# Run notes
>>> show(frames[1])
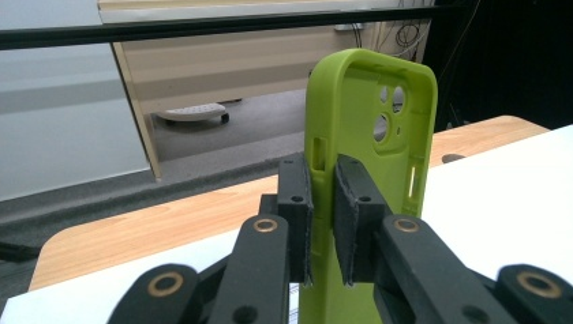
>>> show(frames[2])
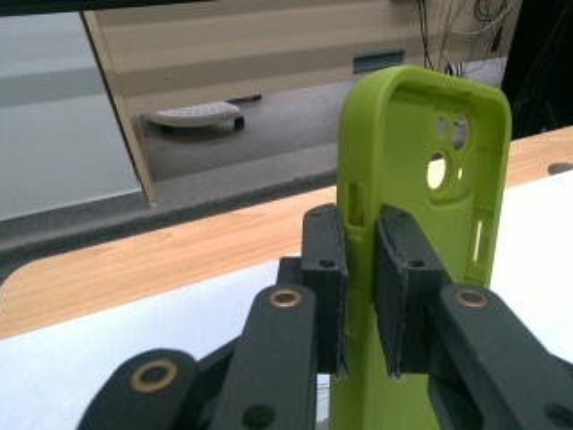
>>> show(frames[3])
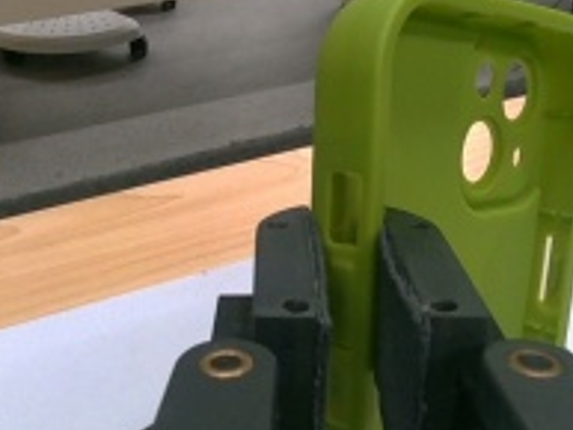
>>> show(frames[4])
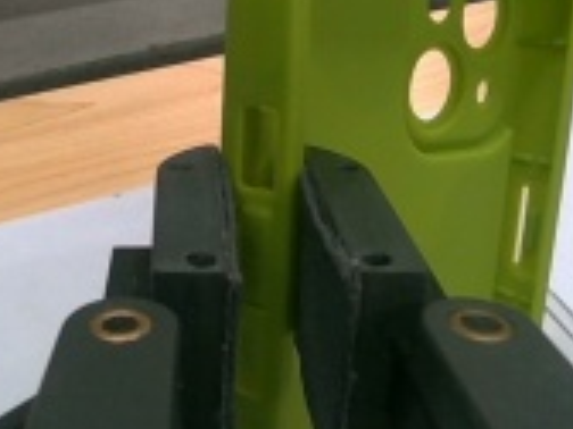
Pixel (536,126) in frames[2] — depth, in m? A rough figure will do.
1.3 m

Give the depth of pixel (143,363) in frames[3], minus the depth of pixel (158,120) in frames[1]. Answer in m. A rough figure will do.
-1.6 m

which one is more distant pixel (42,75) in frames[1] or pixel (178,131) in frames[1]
Pixel (178,131) in frames[1]

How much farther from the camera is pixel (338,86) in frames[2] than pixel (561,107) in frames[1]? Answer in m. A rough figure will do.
1.1 m

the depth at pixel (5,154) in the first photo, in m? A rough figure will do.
1.1 m

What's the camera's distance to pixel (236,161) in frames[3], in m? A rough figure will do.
1.4 m

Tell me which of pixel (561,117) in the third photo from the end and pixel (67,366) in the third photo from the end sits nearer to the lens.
Pixel (67,366) in the third photo from the end

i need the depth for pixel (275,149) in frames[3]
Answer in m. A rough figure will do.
1.5 m

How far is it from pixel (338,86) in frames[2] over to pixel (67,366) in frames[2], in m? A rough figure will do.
2.1 m

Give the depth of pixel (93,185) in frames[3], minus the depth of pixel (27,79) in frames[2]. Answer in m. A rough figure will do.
0.3 m

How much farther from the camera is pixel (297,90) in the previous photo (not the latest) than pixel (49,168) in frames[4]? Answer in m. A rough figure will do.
1.4 m

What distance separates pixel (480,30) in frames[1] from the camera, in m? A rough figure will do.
1.2 m

